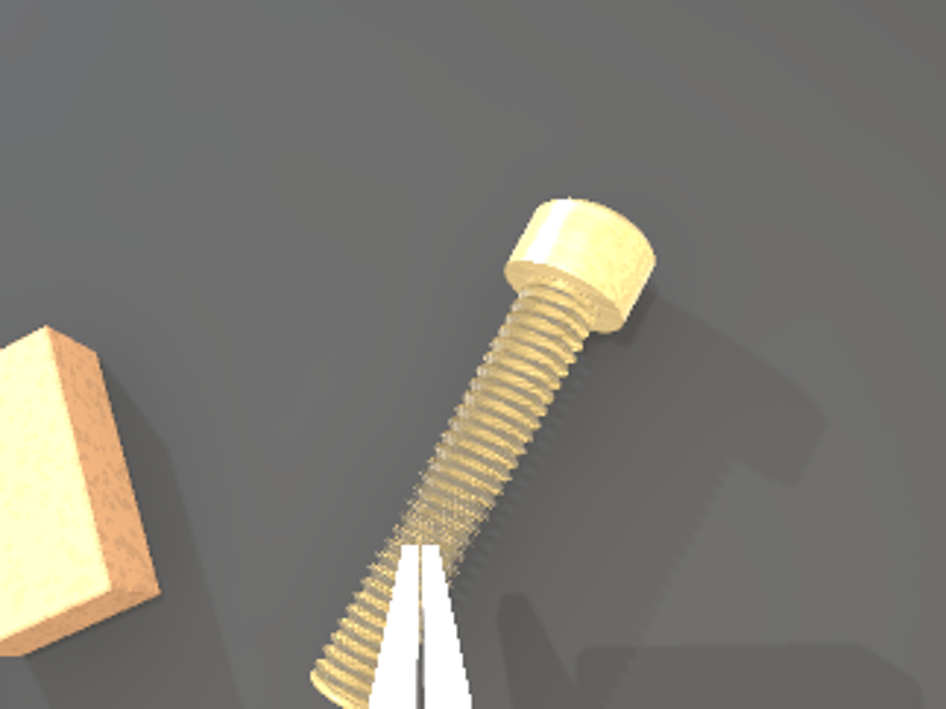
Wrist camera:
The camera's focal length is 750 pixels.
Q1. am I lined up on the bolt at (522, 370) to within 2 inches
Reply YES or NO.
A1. YES

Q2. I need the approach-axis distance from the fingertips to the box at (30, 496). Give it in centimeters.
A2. 7

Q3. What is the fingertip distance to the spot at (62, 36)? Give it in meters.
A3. 0.25

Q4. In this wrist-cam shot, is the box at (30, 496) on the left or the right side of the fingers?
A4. left

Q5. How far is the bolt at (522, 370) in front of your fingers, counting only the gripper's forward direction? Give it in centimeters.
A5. 6

